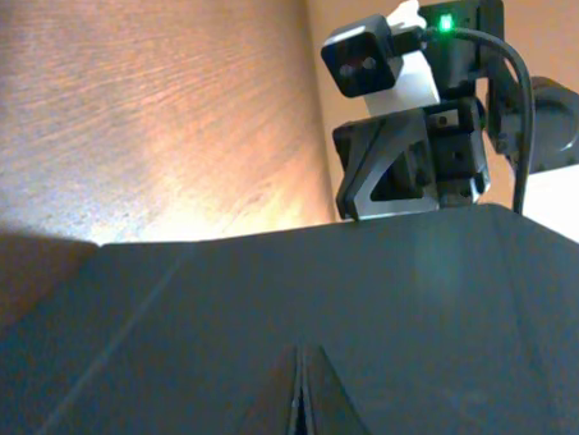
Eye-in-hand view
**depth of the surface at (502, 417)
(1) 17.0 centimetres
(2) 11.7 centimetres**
2

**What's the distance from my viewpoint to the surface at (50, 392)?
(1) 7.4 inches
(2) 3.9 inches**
1

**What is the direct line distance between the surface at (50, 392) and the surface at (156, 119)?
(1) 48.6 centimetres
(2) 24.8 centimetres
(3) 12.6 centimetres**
2

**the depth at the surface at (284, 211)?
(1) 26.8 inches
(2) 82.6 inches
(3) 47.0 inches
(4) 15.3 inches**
1

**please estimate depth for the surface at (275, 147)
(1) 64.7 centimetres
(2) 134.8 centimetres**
1

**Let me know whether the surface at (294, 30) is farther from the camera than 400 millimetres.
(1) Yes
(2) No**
1

